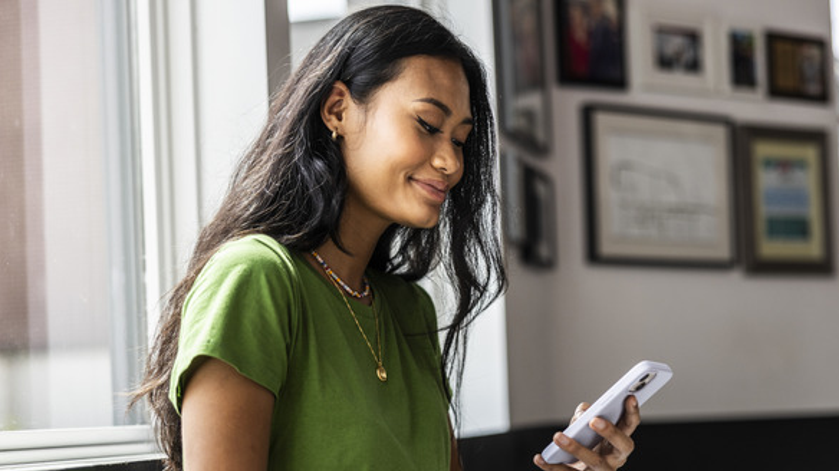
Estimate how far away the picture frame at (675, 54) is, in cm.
401.2
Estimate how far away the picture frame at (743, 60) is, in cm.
420.3
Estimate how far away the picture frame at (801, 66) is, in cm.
434.8
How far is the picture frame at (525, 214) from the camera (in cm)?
327.0
